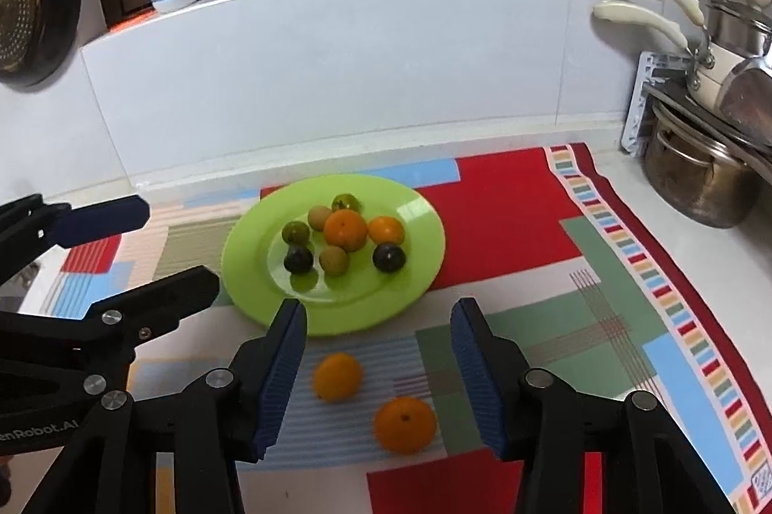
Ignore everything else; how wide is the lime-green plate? 218 mm.
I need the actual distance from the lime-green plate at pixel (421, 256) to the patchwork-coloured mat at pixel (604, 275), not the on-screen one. 185 mm.
